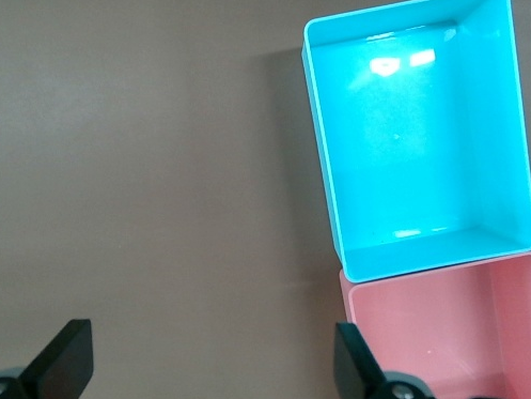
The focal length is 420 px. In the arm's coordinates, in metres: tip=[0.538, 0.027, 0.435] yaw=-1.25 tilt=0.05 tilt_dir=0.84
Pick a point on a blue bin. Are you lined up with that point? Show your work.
Blue bin: pixel (326, 159)
Spot straight below the gripper: (241, 201)
Error right in the image: about 0.104 m
Error up in the image: about 0.060 m
Image right, in the arm's axes = (cos(yaw), sin(yaw)) = (cos(-1.25), sin(-1.25)) = (0.315, -0.949)
Image up, in the arm's axes = (-sin(yaw), cos(yaw)) = (0.949, 0.315)
Move = error right * image right + error up * image up = 0.104 * (0.315, -0.949) + 0.060 * (0.949, 0.315) = (0.090, -0.080) m
Goal = tip + move = (0.538, 0.027) + (0.090, -0.080) = (0.628, -0.053) m
Distance to move = sqrt(0.090^2 + (-0.080)^2) = 0.120 m
Lined up (within 0.02 m)? 0.120 >= 0.02, so no
